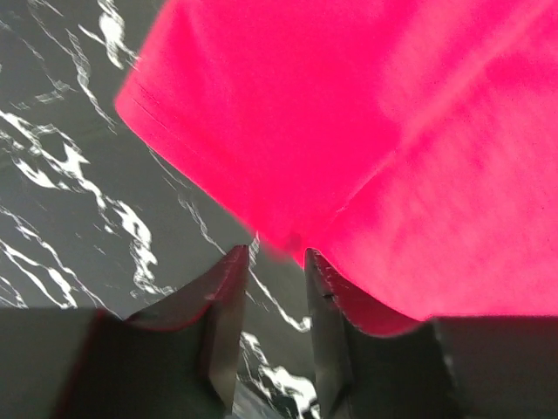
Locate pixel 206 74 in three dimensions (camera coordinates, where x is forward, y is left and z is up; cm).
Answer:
(14.6, 3.2, 5.9)

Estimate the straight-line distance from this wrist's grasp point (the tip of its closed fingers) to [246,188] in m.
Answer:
0.038

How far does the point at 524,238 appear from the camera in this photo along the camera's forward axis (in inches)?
5.51

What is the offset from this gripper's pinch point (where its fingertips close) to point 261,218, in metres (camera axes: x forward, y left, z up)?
(0.020, 0.007, 0.016)

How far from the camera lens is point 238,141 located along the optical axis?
15.5cm

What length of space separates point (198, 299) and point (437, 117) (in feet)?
0.359

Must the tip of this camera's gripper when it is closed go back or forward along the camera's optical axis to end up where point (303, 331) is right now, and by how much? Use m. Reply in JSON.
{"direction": "forward", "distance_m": 0.054}

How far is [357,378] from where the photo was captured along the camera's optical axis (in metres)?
0.055

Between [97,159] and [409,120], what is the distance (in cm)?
16.8

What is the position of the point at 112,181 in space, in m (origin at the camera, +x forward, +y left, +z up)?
(0.198, 0.099, 0.018)

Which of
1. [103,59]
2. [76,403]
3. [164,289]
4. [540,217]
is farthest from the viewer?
[164,289]

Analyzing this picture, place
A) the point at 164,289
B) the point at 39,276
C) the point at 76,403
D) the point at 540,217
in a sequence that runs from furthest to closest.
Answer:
the point at 39,276, the point at 164,289, the point at 540,217, the point at 76,403

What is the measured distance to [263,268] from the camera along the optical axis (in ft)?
0.626

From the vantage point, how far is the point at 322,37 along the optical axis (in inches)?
5.02

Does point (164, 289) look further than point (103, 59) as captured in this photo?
Yes

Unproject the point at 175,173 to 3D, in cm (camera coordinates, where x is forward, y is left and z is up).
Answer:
(18.2, 5.6, 2.1)

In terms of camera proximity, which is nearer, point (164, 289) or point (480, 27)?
point (480, 27)

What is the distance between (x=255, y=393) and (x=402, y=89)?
223 mm

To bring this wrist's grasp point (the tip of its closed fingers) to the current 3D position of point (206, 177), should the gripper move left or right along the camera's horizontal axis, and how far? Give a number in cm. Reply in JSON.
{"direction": "left", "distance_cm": 3.4}

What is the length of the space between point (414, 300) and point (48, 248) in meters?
0.249

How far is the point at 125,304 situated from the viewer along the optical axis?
0.246 m

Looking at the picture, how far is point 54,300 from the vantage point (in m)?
0.275

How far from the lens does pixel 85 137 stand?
19.0cm

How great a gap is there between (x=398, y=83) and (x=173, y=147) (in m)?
0.105

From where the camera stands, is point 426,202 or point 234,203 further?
point 234,203

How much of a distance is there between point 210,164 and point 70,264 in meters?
0.158

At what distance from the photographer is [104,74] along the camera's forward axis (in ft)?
0.554
